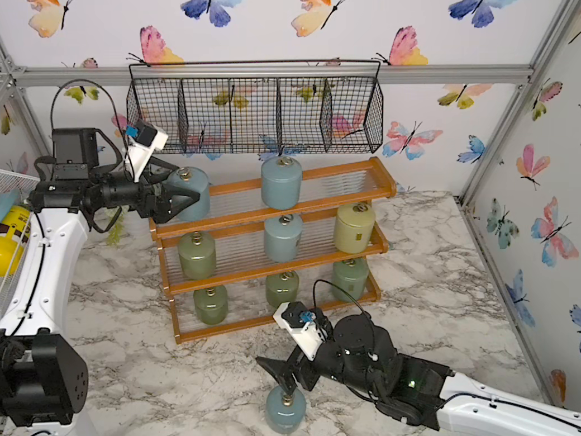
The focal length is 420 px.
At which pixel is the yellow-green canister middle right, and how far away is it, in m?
(353, 227), 0.871 m
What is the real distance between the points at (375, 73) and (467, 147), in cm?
38.6
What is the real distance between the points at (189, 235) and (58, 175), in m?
0.287
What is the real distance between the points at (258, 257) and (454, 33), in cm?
63.2
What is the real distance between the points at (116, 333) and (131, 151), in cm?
48.0
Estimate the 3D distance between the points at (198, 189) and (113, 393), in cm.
47.6
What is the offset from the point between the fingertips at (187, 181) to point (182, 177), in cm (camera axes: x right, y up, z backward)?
-0.7, 0.7, 0.5
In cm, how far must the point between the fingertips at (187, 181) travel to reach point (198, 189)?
2.6
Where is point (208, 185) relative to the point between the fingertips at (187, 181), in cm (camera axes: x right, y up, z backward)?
3.7, -0.6, 0.3
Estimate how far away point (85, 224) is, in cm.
57.8
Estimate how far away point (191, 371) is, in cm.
91.1
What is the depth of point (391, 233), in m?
1.165
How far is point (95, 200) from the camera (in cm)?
61.6
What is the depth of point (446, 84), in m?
1.001
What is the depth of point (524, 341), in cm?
100.3
